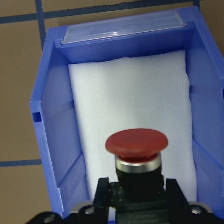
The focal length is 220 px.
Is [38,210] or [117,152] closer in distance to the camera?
[117,152]

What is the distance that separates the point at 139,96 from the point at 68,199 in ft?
0.549

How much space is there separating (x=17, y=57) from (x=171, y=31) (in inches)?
9.53

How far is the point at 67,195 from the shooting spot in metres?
0.260

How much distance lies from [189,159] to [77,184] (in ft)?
0.554

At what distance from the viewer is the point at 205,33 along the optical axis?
24.1cm

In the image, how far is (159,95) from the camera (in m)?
0.314

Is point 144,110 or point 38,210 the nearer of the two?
point 144,110

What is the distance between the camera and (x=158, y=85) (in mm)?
312

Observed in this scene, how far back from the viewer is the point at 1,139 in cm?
38.0

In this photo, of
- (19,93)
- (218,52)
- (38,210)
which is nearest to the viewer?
(218,52)

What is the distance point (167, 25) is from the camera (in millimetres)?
266

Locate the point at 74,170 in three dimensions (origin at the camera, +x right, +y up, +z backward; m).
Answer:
(-0.050, -0.078, -0.292)

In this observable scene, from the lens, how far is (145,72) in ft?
1.021

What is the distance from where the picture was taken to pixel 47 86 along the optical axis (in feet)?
0.804

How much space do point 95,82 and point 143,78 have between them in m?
0.071

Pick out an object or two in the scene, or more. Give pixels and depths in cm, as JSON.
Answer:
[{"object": "red-capped button", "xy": [136, 142], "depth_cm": 14.0}, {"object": "blue bin", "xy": [50, 117], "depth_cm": 24.4}]

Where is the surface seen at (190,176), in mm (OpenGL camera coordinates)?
(121, -100, -329)
